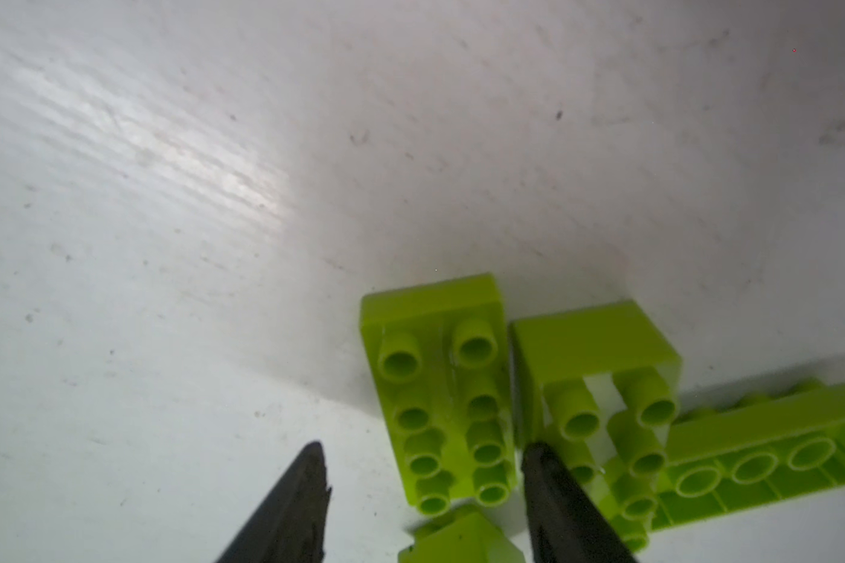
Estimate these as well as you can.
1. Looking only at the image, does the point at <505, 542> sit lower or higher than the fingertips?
Lower.
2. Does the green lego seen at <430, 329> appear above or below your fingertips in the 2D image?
Above.
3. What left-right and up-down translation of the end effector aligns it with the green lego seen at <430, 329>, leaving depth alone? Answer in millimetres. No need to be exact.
right: 3, then up: 31
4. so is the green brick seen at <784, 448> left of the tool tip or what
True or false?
False.
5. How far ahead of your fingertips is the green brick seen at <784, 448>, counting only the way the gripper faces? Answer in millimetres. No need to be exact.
13
